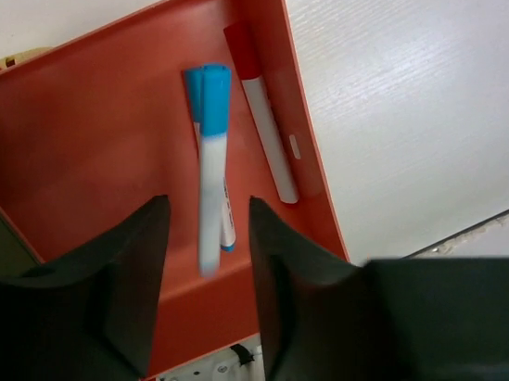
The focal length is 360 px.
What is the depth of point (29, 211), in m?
0.220
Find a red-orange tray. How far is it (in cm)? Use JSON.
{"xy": [107, 131], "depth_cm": 20.6}
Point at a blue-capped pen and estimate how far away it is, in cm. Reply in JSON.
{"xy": [212, 177], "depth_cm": 16.1}
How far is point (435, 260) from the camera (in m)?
0.034
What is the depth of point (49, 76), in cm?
19.1
